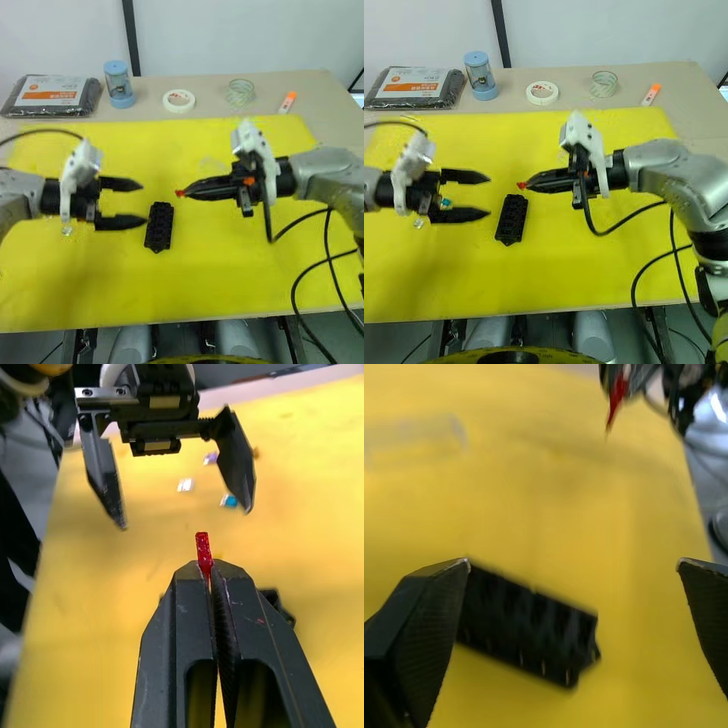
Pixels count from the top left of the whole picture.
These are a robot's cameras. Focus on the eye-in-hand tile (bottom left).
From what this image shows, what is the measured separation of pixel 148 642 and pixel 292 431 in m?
0.413

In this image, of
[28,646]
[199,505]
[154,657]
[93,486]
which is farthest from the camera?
[199,505]

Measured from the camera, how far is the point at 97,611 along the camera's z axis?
0.837 ft

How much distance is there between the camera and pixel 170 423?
0.657 feet

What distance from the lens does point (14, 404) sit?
27.9 cm

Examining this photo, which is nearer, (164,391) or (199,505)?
(164,391)

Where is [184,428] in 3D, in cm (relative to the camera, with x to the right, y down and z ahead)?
(0.1, -8.3, 20.7)

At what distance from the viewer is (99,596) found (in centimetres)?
26.6

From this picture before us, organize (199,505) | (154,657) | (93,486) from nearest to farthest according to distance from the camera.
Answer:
(154,657) → (93,486) → (199,505)

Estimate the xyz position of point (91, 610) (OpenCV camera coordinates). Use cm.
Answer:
(-8.0, 5.6, 25.7)

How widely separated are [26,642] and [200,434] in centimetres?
22.2

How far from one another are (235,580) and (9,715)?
22.4cm

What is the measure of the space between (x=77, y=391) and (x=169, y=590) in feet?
0.494

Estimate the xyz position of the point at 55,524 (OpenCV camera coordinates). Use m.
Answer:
(-0.151, -0.025, 0.346)

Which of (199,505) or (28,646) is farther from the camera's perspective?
(199,505)

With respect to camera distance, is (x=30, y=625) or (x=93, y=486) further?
(x=30, y=625)

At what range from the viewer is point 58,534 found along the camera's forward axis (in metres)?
0.334

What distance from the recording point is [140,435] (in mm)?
203

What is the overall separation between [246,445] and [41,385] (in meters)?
0.204

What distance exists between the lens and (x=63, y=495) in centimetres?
38.5

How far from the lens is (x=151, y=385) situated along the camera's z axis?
17.4 cm

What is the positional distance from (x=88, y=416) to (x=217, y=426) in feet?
0.294

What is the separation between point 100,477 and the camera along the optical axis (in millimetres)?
156
